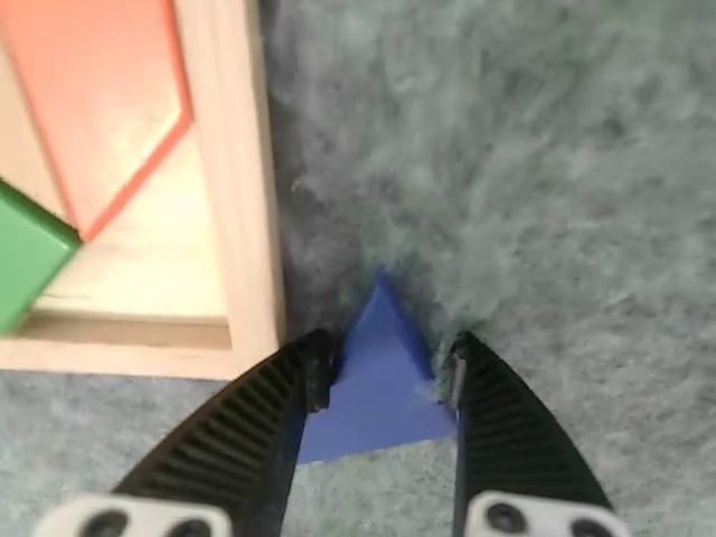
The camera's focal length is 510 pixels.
Question: Could you check which is nearer to the camera, the dark blue triangle at [380, 392] or the wooden tray at [239, 168]?
Answer: wooden tray

Question: Is the surface at [53, 81] in front of the surface at [570, 412], as seen from the camera? Write 1 for yes and 0 for no.
Answer: 1

Question: Estimate the real-world distance between the surface at [570, 412] and the surface at [53, 81]. Give it in metres.
Answer: 0.136

Question: Please report the distance between the lens and the surface at [26, 458]. Give it in metres.
Answer: 0.161

Question: How much distance separates the camera from the surface at [203, 78], in metres?
Answer: 0.079

Question: What's the range from the camera to the surface at [270, 198], in metres?
Answer: 0.096

